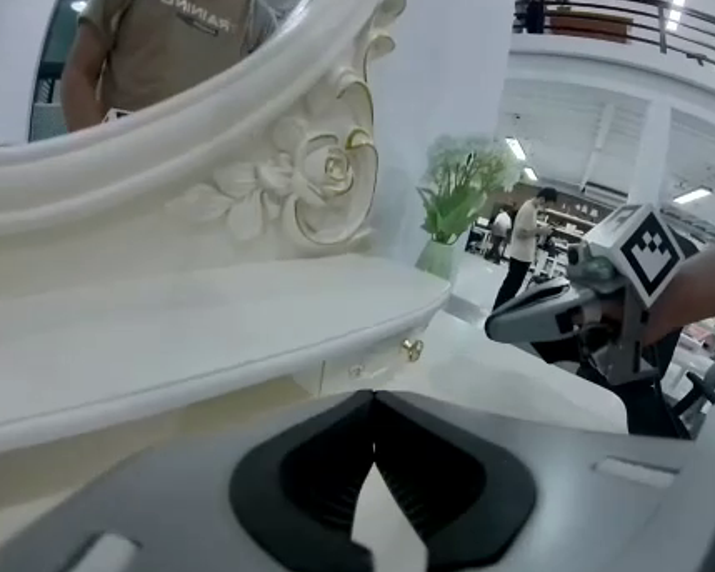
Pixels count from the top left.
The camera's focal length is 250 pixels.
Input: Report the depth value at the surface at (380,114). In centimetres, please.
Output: 26.2 cm
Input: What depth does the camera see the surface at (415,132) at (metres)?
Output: 0.321 m
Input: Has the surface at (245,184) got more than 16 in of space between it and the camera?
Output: no
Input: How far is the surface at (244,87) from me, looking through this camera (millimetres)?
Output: 143 mm
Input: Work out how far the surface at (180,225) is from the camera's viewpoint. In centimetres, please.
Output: 17.0 cm
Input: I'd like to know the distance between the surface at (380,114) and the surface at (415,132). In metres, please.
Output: 0.084 m
